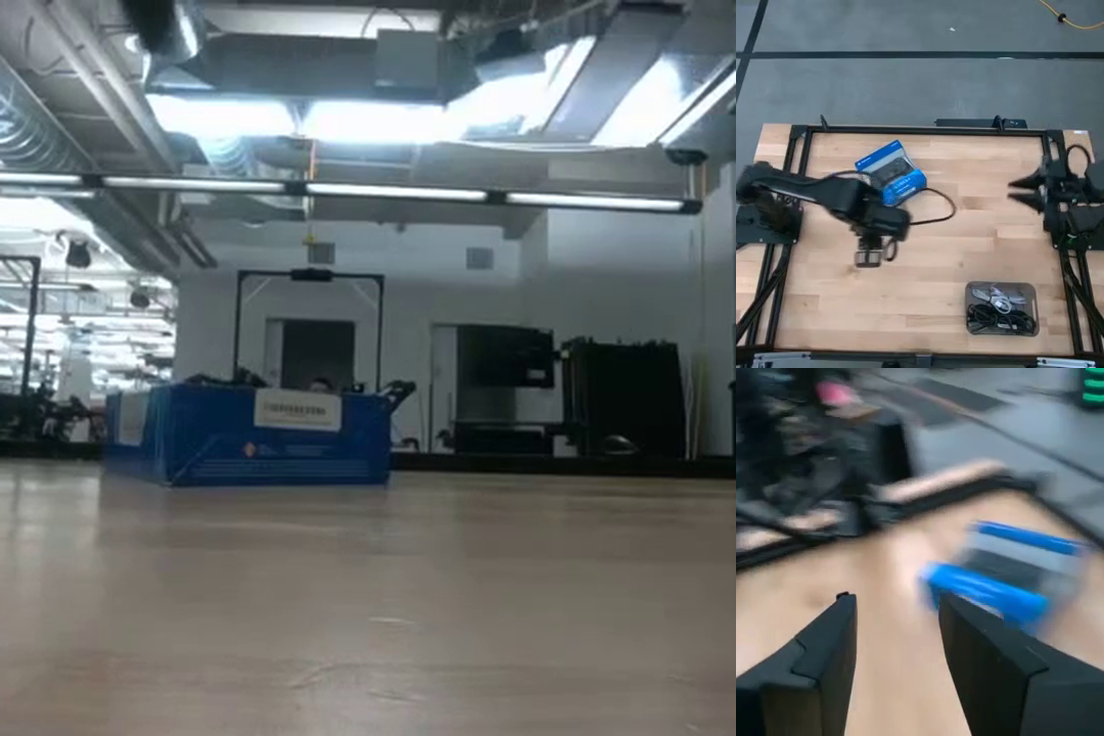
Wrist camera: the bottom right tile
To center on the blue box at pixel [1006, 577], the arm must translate right.
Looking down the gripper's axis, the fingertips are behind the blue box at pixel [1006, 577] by 35.9 cm.
